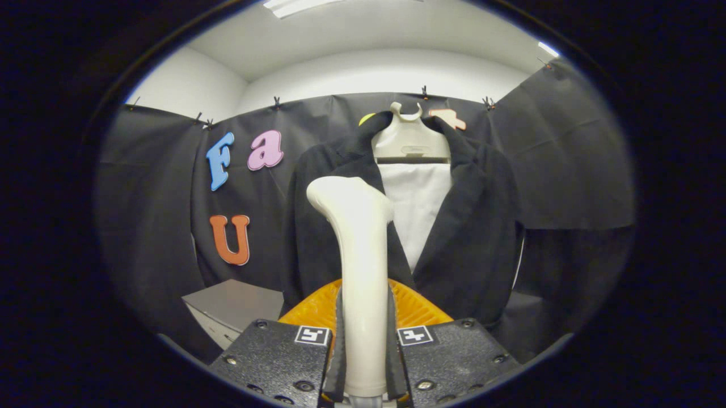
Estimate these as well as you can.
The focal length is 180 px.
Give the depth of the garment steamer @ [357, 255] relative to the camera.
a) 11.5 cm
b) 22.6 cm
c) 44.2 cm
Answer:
a)
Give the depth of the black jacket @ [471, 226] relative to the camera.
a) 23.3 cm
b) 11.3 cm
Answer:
a)
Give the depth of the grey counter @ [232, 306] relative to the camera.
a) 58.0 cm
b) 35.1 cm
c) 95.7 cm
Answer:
b)
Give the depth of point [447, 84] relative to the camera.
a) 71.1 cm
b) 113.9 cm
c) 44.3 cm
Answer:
a)
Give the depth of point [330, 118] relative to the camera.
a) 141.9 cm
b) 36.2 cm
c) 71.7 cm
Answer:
c)
